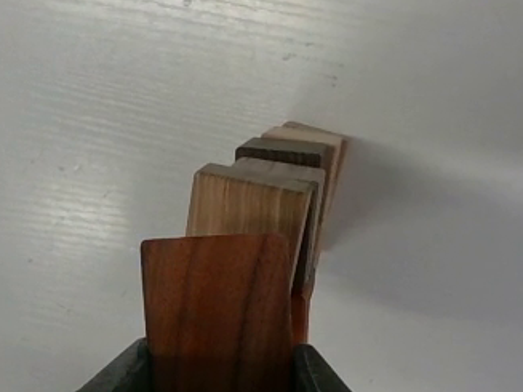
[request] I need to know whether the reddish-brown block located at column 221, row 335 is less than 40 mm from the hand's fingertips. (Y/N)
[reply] Y.
